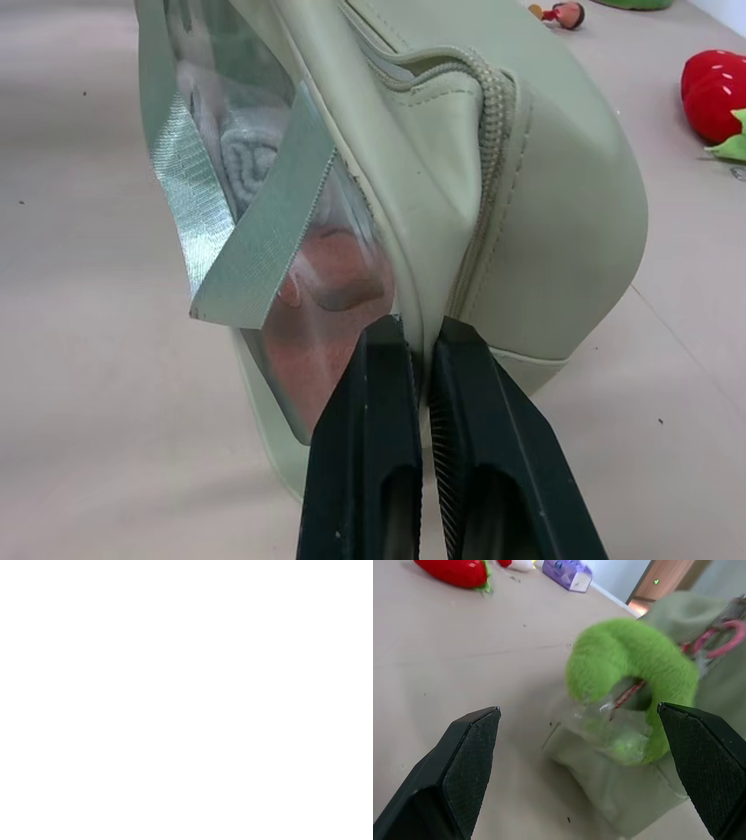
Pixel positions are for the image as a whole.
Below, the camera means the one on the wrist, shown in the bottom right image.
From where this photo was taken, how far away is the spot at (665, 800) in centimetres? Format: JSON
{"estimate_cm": 13.2}
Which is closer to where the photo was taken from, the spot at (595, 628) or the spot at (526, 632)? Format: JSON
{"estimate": "spot at (595, 628)"}
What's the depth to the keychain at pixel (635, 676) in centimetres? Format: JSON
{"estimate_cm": 12.1}
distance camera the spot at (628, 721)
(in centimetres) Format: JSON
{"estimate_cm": 12.6}
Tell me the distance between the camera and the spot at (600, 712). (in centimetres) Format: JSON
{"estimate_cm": 13.0}
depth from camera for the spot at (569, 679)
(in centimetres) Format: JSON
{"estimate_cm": 11.6}
